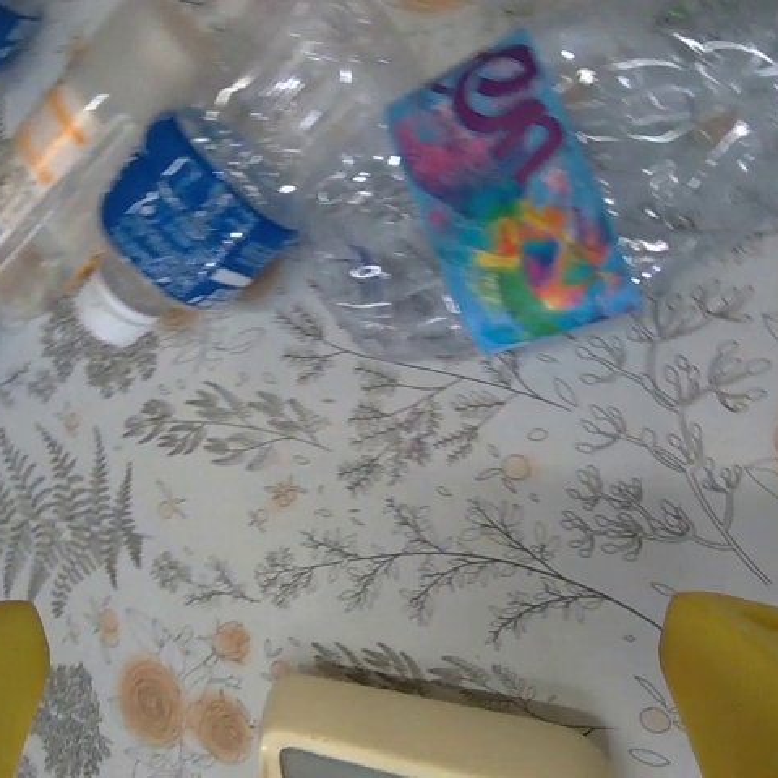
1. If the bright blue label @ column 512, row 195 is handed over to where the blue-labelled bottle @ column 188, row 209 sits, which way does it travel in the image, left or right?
Left.
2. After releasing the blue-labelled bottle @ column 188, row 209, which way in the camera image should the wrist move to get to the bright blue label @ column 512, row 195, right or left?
Right.
